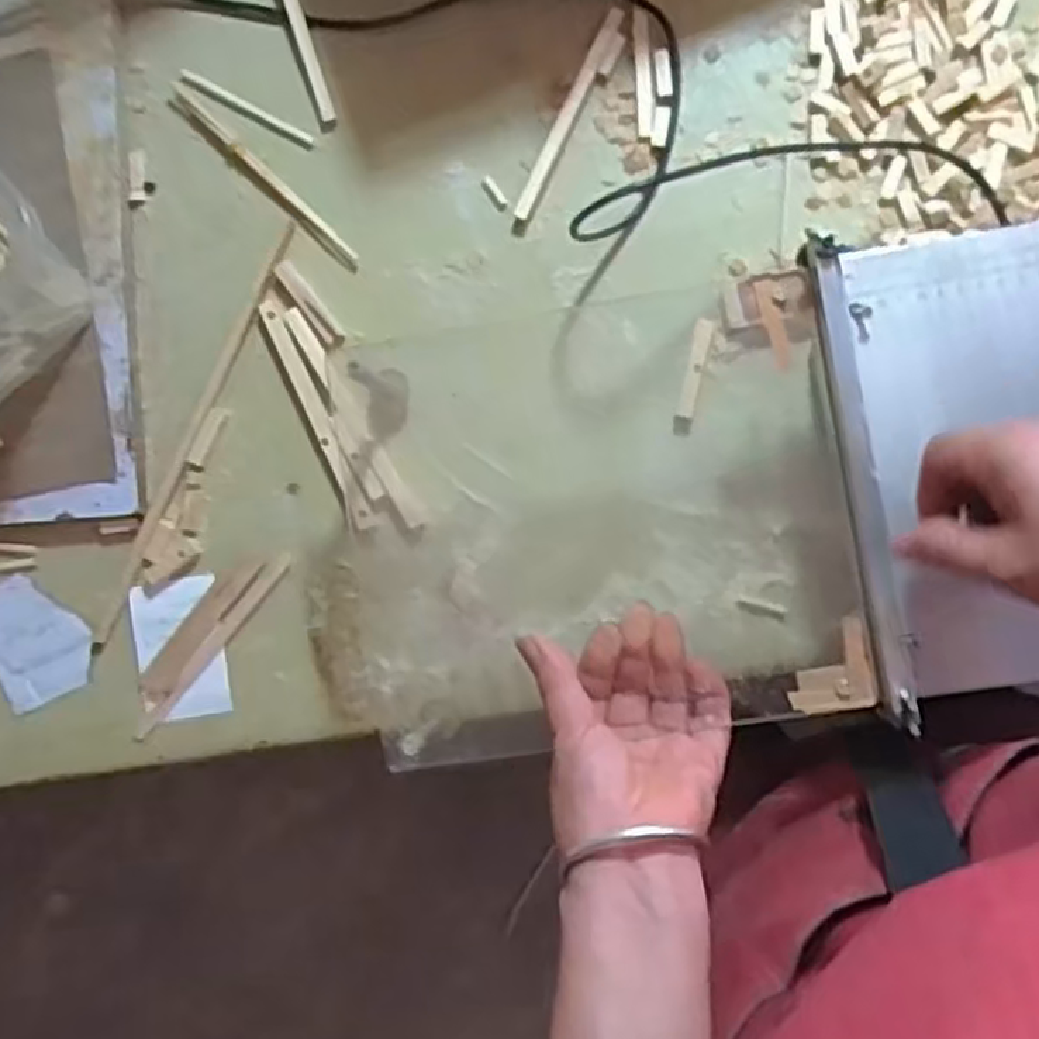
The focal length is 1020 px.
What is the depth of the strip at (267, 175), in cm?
65.7
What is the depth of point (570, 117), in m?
0.632
